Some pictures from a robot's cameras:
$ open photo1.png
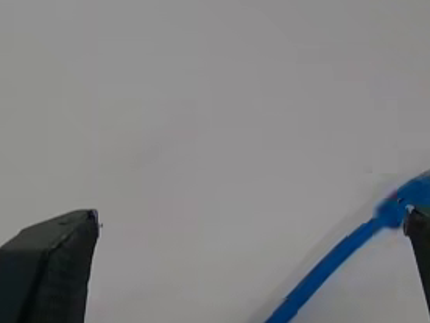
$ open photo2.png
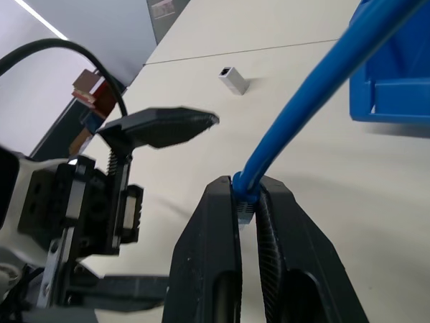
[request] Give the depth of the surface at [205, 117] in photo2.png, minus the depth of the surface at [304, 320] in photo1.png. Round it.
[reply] -4 cm
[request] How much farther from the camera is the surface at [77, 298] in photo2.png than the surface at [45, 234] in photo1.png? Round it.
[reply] 6 cm
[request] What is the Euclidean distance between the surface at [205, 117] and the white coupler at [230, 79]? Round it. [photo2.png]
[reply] 21 cm
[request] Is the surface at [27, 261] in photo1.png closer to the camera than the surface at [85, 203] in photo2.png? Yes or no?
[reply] yes
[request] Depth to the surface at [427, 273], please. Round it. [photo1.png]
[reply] 10 cm
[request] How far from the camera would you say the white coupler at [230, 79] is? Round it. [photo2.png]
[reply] 33 cm
